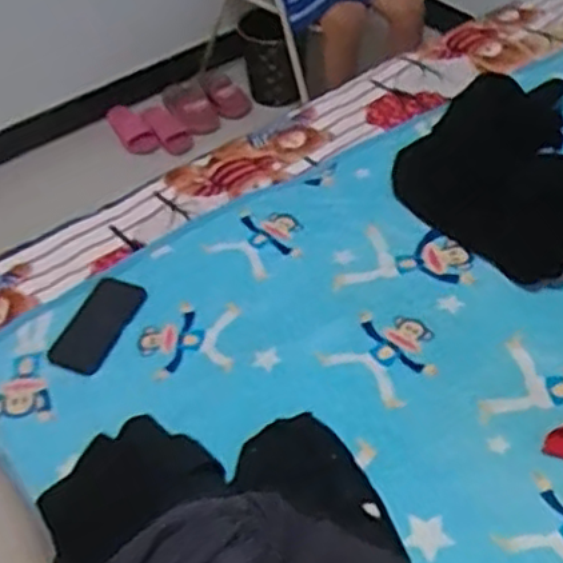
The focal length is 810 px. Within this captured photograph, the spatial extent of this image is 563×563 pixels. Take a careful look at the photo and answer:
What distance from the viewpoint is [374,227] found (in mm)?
1296

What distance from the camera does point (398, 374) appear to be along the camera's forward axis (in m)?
1.081

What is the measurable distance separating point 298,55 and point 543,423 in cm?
170.1

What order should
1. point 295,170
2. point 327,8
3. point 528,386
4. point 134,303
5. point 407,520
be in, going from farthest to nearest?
point 327,8
point 295,170
point 134,303
point 528,386
point 407,520

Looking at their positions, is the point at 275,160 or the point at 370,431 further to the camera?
the point at 275,160

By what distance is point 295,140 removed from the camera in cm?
152.1

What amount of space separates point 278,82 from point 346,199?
140.1 cm

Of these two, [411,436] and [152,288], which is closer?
[411,436]

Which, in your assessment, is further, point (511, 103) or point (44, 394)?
point (511, 103)

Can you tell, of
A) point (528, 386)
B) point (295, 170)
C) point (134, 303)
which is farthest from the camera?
point (295, 170)

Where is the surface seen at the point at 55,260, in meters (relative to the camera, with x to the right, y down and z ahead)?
(-0.375, -0.034, 1.336)

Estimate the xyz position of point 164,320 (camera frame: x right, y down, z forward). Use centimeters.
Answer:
(-17.4, 5.9, 120.2)

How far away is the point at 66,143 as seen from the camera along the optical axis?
2816 mm

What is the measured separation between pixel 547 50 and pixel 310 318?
35.33 inches

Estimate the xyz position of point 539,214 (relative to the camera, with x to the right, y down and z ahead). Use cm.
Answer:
(41.0, -10.7, 130.1)

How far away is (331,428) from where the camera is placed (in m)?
1.003

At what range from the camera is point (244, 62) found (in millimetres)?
2773

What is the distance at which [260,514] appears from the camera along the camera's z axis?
2.963ft

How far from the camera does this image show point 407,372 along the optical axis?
1083 mm

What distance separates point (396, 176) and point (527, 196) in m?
0.216

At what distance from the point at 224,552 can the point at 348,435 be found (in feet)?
0.711

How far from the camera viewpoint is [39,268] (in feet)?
4.354

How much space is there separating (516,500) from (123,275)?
2.181 ft
